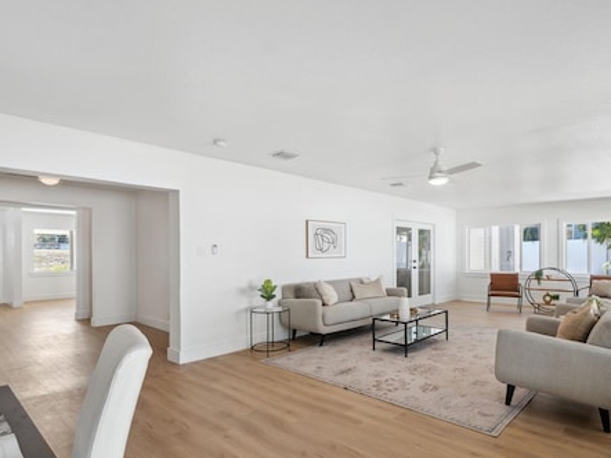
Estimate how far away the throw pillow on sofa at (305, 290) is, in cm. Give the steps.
Edge pixels: (294, 295), (319, 296)
Real size ≈ 37.0 cm
Apparent size = √((319 - 294)² + (296 - 295)²) = 25 px
Focal length ≈ 380 px
Distance from the camera = focal length × real size / apparent size = 380 × 37.0 / 25 = 562.4 cm
